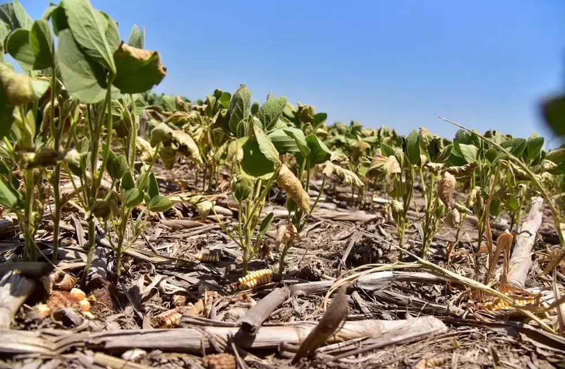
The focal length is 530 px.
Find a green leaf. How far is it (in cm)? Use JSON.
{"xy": [80, 71], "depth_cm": 40.2}
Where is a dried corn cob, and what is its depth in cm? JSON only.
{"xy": [504, 304], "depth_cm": 53.0}
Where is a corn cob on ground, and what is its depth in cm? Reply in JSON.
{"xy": [253, 279], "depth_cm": 54.6}
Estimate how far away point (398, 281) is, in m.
0.573
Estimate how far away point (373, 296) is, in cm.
55.8
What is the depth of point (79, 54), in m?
0.401
